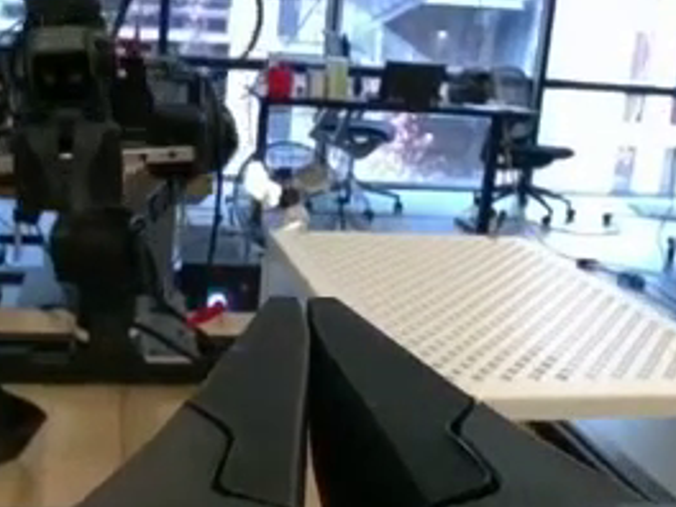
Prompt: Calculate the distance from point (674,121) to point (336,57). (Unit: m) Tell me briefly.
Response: roughly 2.09 meters

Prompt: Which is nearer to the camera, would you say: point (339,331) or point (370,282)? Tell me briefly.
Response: Pretty sure it's point (339,331).

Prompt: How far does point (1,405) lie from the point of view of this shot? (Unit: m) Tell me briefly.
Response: I'd say 0.62 meters.

